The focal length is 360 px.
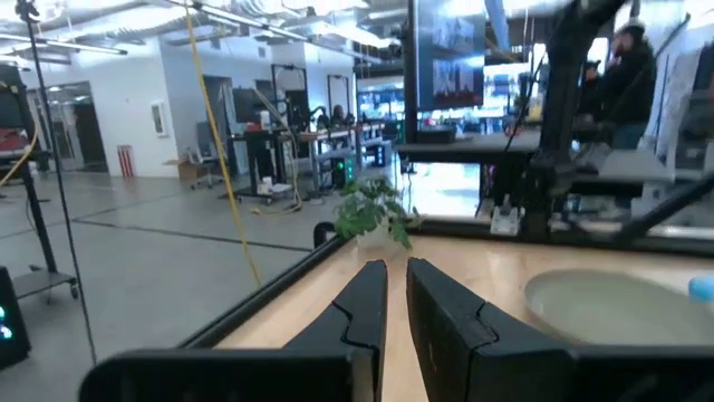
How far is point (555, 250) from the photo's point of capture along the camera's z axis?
0.655m

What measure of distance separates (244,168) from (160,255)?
2276 millimetres

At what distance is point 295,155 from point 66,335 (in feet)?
9.853

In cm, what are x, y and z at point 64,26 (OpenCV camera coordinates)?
(-400.3, -241.5, 483.8)

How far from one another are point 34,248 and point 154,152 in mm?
2646

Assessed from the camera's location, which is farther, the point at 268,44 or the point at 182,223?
the point at 268,44

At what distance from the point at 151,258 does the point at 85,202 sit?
2362 mm

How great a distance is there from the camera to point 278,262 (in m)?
2.728

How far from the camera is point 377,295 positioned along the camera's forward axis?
7.9 cm

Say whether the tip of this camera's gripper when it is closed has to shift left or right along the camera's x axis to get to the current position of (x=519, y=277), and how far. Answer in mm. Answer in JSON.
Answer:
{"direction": "right", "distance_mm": 237}

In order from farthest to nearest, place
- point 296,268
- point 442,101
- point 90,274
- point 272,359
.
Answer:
1. point 90,274
2. point 442,101
3. point 296,268
4. point 272,359

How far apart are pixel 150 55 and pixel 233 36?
1264 millimetres

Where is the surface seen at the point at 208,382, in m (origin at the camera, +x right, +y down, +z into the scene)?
(-0.015, 0.018, 0.035)

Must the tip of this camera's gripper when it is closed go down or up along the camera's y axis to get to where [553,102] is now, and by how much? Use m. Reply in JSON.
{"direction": "up", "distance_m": 0.198}

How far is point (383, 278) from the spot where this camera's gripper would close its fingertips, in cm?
2.0

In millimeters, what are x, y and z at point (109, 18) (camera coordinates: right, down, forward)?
(-3401, -2533, 4856)

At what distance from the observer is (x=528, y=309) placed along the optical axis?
1.527ft

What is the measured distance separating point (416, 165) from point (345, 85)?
12.972ft

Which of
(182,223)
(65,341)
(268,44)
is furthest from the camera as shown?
(268,44)

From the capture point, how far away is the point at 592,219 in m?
0.718

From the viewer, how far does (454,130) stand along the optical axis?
1.329 meters

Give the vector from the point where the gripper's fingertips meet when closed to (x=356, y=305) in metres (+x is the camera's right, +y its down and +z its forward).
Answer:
(-0.011, 0.001, -0.036)

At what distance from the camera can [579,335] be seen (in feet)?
1.329

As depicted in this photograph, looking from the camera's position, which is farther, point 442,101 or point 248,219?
point 248,219

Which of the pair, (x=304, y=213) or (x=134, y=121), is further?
(x=134, y=121)

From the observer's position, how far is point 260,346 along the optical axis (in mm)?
424

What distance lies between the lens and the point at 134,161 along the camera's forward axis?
214.20 inches
